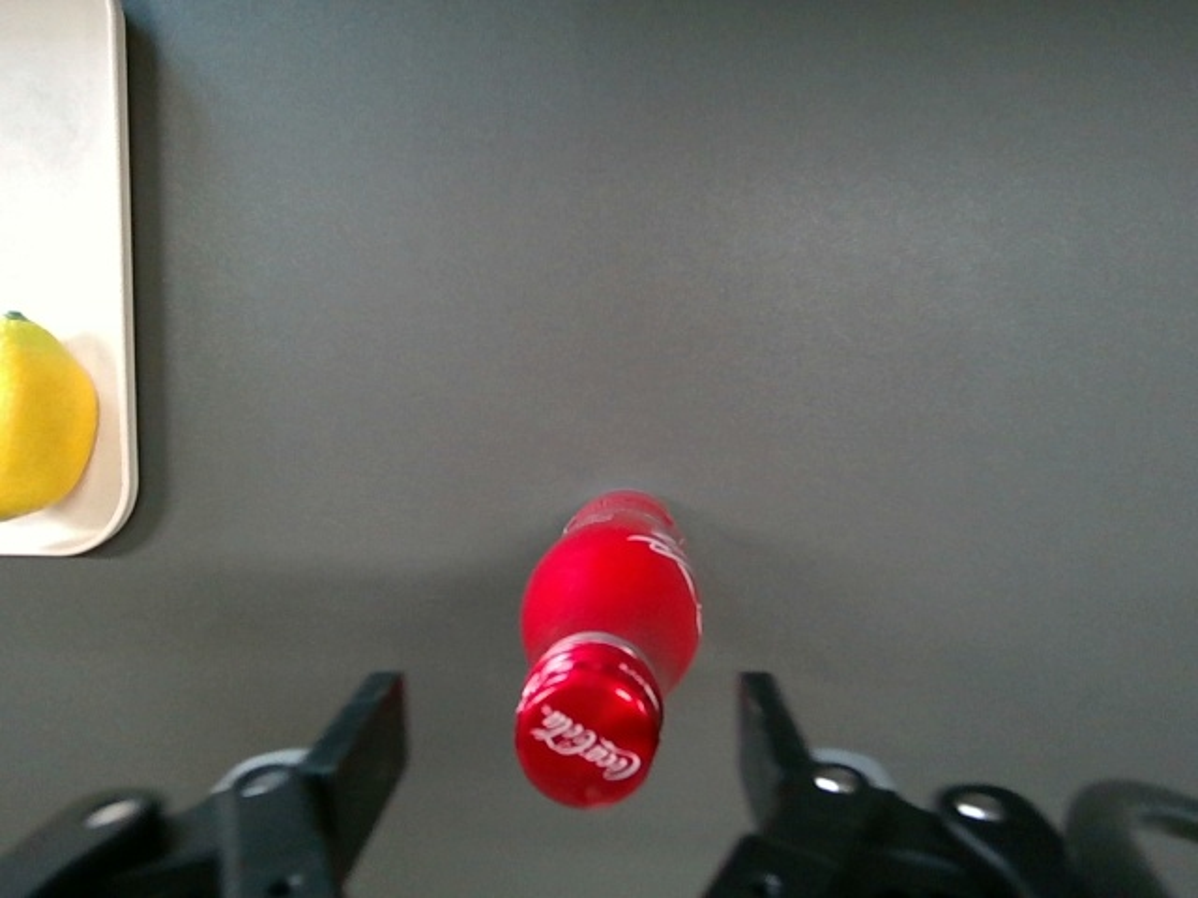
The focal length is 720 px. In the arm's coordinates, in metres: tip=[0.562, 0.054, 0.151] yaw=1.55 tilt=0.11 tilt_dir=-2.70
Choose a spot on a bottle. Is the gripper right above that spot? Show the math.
Bottle: pixel (609, 638)
Where the gripper would land: (562, 697)
Offset right in the picture ≈ 0.012 m
Offset up in the picture ≈ 0.016 m
Picture right, in the arm's axes = (cos(yaw), sin(yaw)) = (cos(1.55), sin(1.55)) = (0.021, 1.000)
Picture up, in the arm's axes = (-sin(yaw), cos(yaw)) = (-1.000, 0.021)
Move = offset right × picture right + offset up × picture up = 0.012 × (0.021, 1.000) + 0.016 × (-1.000, 0.021) = (-0.016, 0.012) m
Goal = tip + move = (0.562, 0.054) + (-0.016, 0.012) = (0.546, 0.066) m
Distance to move = √((-0.016)² + 0.012²) = 0.02000 m
Lined up (within 0.02 m)? 0.02000 ≥ 0.02, so no
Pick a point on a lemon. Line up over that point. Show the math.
Lemon: pixel (38, 416)
Where the gripper would land: (562, 697)
Offset right in the picture ≈ -0.220 m
Offset up in the picture ≈ 0.067 m
Picture right, in the arm's axes = (cos(yaw), sin(yaw)) = (cos(1.55), sin(1.55)) = (0.021, 1.000)
Picture up, in the arm's axes = (-sin(yaw), cos(yaw)) = (-1.000, 0.021)
Move = offset right × picture right + offset up × picture up = -0.220 × (0.021, 1.000) + 0.067 × (-1.000, 0.021) = (-0.072, -0.219) m
Goal = tip + move = (0.562, 0.054) + (-0.072, -0.219) = (0.490, -0.165) m
Distance to move = √((-0.072)² + (-0.219)²) = 0.231 m
Lined up before moving (within 0.02 m)? 0.231 ≥ 0.02, so no
